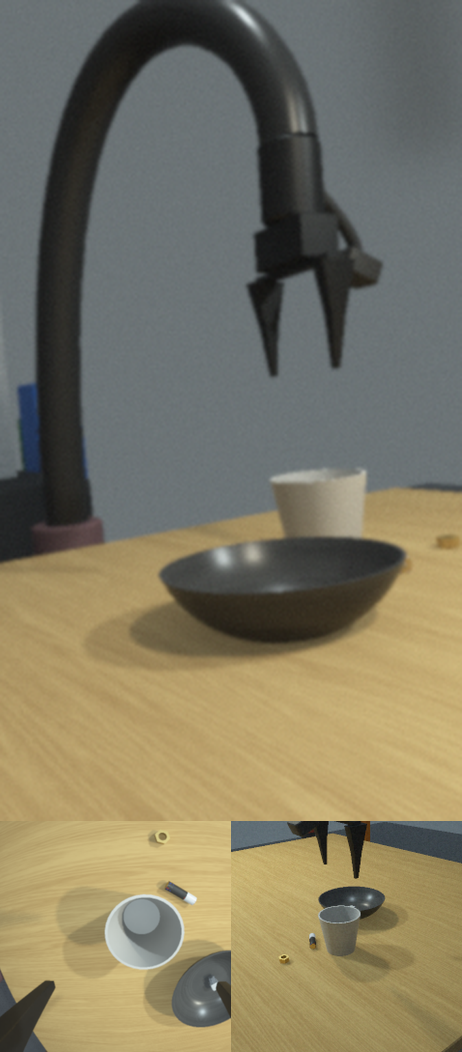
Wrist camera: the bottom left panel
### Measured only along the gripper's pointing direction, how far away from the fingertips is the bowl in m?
Close to 0.19 m.

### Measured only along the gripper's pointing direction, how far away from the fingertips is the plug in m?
Close to 0.17 m.

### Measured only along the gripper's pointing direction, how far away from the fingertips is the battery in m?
Close to 0.17 m.

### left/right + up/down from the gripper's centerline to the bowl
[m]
You'd go 0.13 m to the right and 0.15 m down.

